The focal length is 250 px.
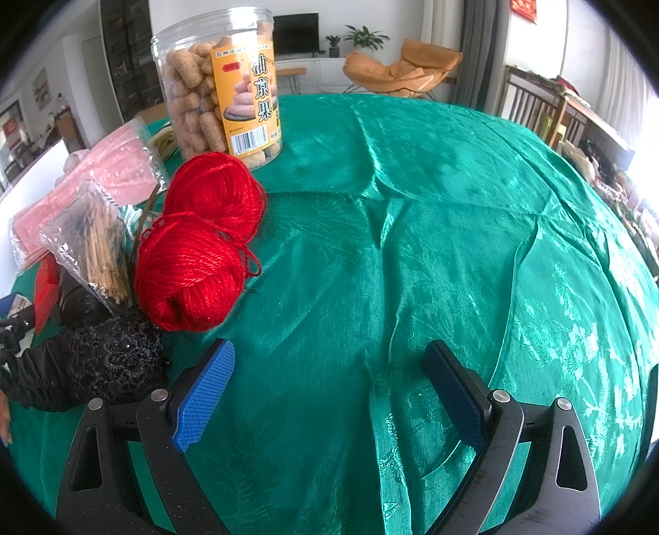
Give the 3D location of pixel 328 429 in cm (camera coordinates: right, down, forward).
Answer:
(0.1, 6.6, 9.2)

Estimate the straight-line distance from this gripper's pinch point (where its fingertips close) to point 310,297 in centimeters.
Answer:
2.5

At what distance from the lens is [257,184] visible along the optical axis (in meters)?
0.14

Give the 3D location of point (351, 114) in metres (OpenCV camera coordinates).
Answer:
(0.034, -0.218, 0.304)

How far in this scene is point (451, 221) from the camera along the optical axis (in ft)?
0.55

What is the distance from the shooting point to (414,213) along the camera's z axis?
17.1 cm

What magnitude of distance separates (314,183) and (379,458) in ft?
0.62

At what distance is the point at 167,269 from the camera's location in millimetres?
86

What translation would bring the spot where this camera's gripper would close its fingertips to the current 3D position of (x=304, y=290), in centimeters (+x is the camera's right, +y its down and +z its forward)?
(-1.3, -2.6, 0.5)

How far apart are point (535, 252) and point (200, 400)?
8.95 inches

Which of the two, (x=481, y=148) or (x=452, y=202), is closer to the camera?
(x=452, y=202)

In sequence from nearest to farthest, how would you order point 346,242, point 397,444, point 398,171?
point 397,444 → point 346,242 → point 398,171

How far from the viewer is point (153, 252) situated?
0.294ft

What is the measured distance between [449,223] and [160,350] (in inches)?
7.62

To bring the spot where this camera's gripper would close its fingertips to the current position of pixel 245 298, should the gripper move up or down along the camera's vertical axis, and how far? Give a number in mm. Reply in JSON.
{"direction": "up", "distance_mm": 22}

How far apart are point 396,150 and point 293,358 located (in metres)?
0.22

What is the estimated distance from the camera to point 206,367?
0.273 feet

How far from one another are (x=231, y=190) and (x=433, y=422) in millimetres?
146

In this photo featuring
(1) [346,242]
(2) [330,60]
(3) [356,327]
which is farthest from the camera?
(2) [330,60]

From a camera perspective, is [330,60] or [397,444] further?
[330,60]

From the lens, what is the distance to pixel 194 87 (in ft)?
0.45

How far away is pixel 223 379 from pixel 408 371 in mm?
82

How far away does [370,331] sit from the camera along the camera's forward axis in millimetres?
119

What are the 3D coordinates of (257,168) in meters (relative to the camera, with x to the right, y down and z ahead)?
(-0.063, -0.094, 0.212)

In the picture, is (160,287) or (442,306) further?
(442,306)

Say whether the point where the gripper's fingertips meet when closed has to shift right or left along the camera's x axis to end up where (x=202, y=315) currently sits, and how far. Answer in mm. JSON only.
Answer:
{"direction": "left", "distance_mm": 50}

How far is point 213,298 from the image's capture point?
9.4 cm
